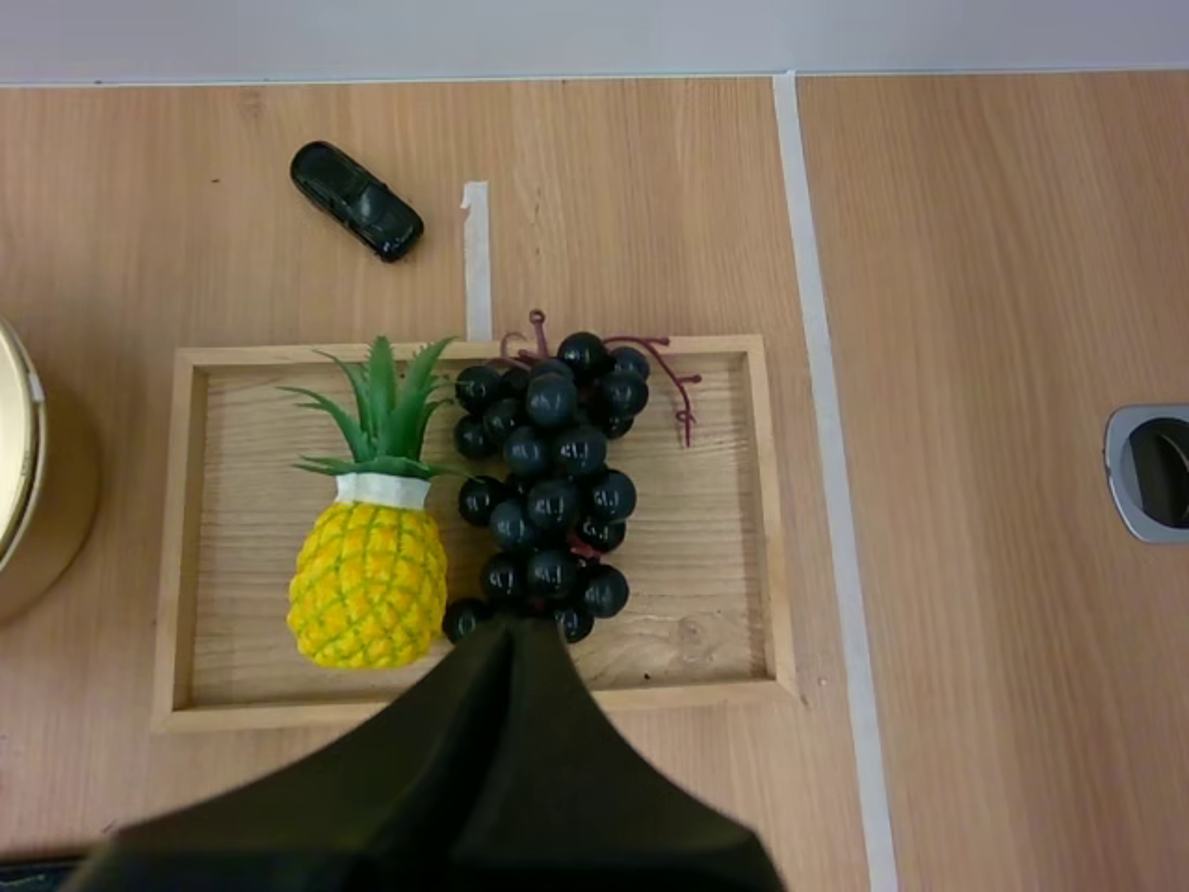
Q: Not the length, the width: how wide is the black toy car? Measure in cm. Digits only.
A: 2.6
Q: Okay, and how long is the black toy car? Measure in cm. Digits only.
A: 6.9
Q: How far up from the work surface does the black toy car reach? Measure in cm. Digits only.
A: 2.2
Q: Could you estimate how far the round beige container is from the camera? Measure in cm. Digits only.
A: 27.7
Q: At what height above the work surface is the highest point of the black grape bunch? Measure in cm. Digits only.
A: 7.1
